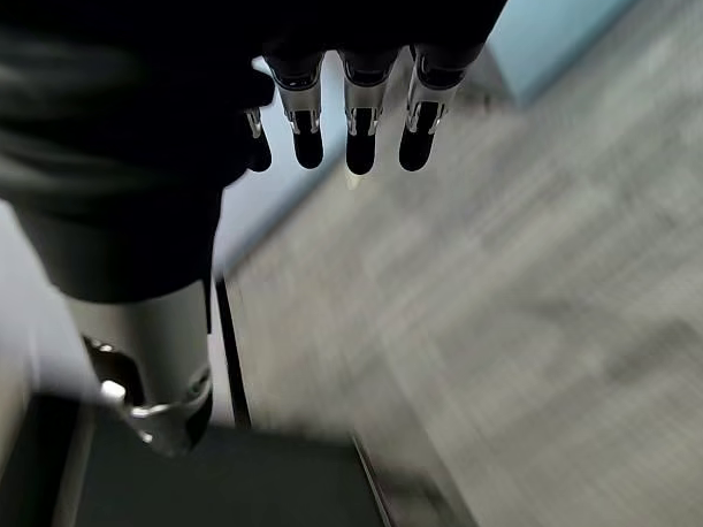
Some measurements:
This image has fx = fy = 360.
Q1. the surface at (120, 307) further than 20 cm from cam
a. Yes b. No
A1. b

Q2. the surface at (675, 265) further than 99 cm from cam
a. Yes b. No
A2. b

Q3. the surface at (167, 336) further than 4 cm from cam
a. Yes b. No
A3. a

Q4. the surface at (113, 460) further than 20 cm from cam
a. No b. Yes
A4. b

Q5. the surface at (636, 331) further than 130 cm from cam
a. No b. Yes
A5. a

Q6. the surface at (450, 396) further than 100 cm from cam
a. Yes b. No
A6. b

